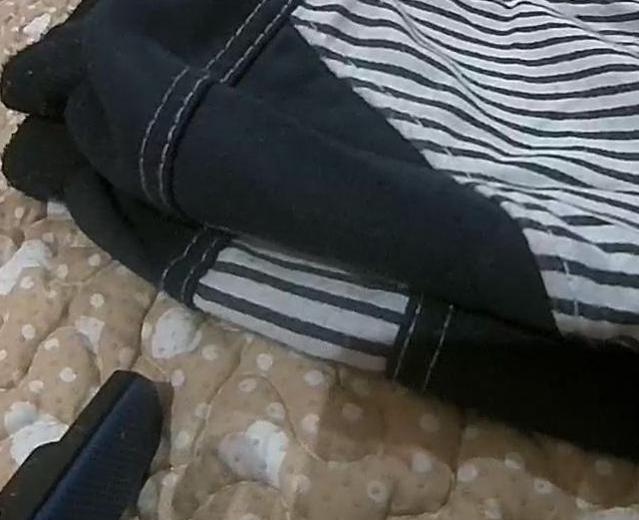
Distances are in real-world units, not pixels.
Question: distance from the spot at pixel <33, 217> to the spot at pixel <517, 242>? A rough figure will do.
Answer: ~12 centimeters.

Question: distance camera the spot at pixel <615, 334>
A rough figure will do.
Answer: ~9 centimeters.

Question: Could you estimate how far the spot at pixel <517, 242> is from the camera? A rough figure will do.
Answer: ~9 centimeters.

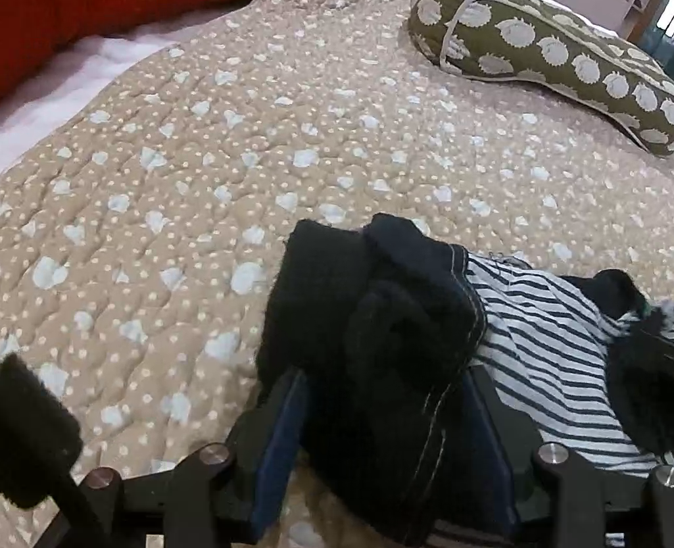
Question: distance from the spot at pixel <395, 305> to the spot at pixel <146, 294>? A rough figure will do.
Answer: ~10 centimeters.

Question: distance camera the spot at pixel <208, 452>
A rough figure will do.
Answer: ~8 centimeters.

Question: Could you estimate how far the spot at pixel <285, 389> is from the camera? A rough figure will do.
Answer: ~11 centimeters.

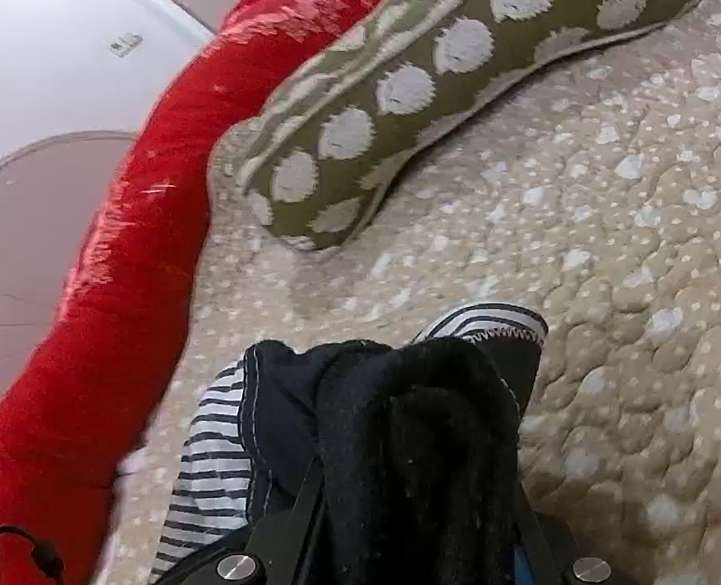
Question: distance from the spot at pixel <93, 531> to the spot at pixel <77, 454>? A rough figure will do.
Answer: ~9 centimeters.

Question: distance camera the spot at pixel <90, 310>
A rough figure will do.
Answer: ~53 centimeters.

Question: Could you estimate how far the spot at pixel <93, 531> is from the camera? A rough figure will do.
Answer: ~49 centimeters.

